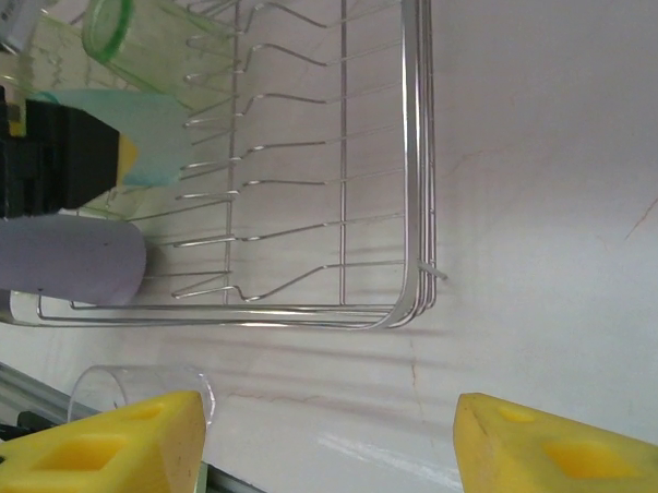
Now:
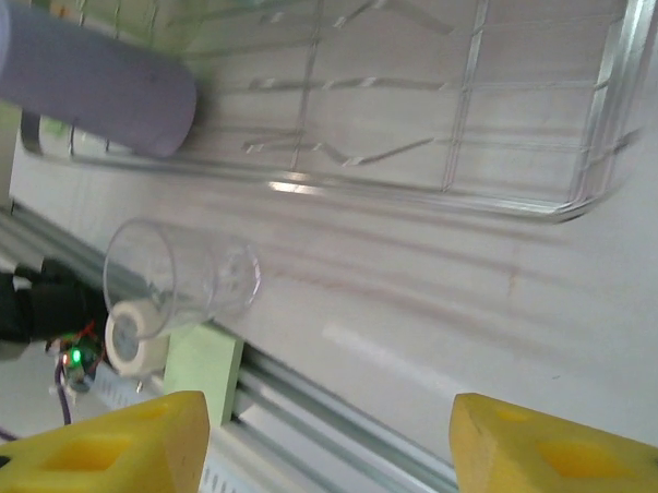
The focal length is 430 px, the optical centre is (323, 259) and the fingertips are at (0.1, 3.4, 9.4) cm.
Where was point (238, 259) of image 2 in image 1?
[194, 386]
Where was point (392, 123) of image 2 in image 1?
[294, 257]
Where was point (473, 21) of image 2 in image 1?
[338, 175]
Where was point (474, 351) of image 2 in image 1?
[399, 440]
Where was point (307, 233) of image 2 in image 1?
[249, 355]
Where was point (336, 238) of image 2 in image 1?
[271, 356]
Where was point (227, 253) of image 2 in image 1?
[181, 383]
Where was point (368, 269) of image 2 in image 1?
[301, 379]
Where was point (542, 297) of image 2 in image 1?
[440, 382]
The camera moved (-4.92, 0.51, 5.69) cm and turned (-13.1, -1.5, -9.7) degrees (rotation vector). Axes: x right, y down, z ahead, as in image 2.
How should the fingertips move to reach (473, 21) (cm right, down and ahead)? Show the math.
Match in image 1: (338, 175)
Lens distortion: small
Corrected for the turn = (338, 175) rotated by (13.1, 1.5, 9.7) degrees = (375, 72)
Parallax in x = 375 − 473 = -98 px
Pixels from centre = 375 − 323 = 52 px
Depth = (focal length × move right − pixels from centre × move ahead) ÷ parallax = (430 × (-4.92) − 52 × 5.69) ÷ (-98) = (-2115.6 − 295.88) ÷ (-98) = -2411.48 ÷ (-98) = 24.6 cm
Right of the camera ≈ 8.7 cm
Down from the camera ≈ -13.8 cm
From the fingertips = (right, down, depth) − fingertips = (8.7, -13.8, 24.6) − (0.1, 3.4, 9.4) = (8.6, -17.2, 15.2) cm
If I closed now, would that point be between the fingertips? no
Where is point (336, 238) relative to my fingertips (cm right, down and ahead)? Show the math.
Match in image 1: (271, 356)
Lens distortion: small
Corrected for the turn = (271, 356) rotated by (13.1, 1.5, 9.7) degrees = (276, 248)
Parallax in x = 276 − 336 = -60 px
Pixels from centre = 276 − 323 = -47 px
Depth = (focal length × move right − pixels from centre × move ahead) ÷ parallax = (430 × (-4.92) − (-47) × 5.69) ÷ (-60) = (-2115.6 − (-267.43)) ÷ (-60) = -1848.17 ÷ (-60) = 30.8 cm
Right of the camera = (x − centre x) × depth ÷ focal length = (336 − 323) × 30.8 ÷ 430 = 0.9 cm
Down from the camera = (y − centre y) × depth ÷ focal length = (238 − 259) × 30.8 ÷ 430 = -1.5 cm
From the fingertips = (right, down, depth) − fingertips = (0.9, -1.5, 30.8) − (0.1, 3.4, 9.4) = (0.8, -4.9, 21.4) cm
If I closed now, would that point be between the fingertips? no
